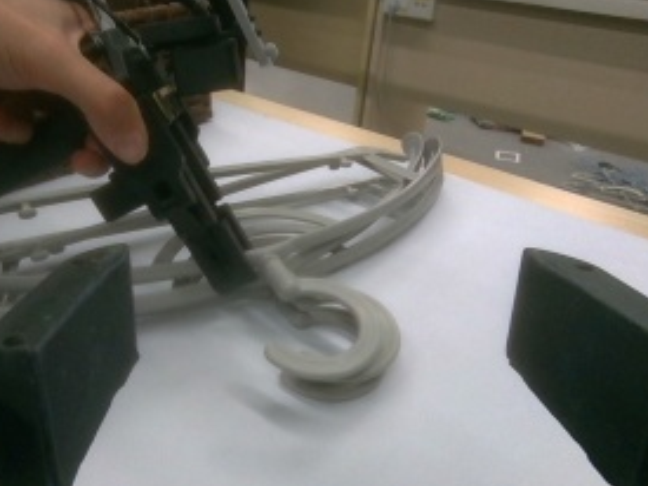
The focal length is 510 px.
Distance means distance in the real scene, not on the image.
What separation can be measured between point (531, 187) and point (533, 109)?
1.171 meters

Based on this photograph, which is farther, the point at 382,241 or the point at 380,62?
the point at 380,62

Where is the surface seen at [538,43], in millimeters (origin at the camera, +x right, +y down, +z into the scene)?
(594, -557, 1481)

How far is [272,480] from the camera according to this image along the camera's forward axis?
215mm

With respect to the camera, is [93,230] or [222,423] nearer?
[222,423]

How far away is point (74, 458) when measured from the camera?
7.1 cm

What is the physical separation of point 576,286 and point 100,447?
8.18 inches

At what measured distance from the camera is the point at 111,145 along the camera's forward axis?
21.4 cm

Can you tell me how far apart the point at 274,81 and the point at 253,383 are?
1.789m

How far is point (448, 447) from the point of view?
0.239m

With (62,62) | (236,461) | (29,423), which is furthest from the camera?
(236,461)

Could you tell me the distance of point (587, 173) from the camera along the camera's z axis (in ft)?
7.261

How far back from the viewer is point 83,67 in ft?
0.667

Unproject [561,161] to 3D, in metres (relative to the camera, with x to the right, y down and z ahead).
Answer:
(1.012, -0.349, 2.291)

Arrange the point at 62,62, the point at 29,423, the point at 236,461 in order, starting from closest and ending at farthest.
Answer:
the point at 29,423 < the point at 62,62 < the point at 236,461

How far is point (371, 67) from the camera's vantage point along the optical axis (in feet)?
5.578

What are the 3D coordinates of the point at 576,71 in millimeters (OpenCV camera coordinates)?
(692, -473, 1476)

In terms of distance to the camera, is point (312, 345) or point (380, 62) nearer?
point (312, 345)

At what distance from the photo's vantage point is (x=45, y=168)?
0.820 feet

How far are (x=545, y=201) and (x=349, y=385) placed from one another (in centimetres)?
33.9

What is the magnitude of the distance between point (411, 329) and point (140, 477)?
6.55 inches

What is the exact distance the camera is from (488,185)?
52.8 centimetres

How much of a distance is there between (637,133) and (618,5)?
366 mm
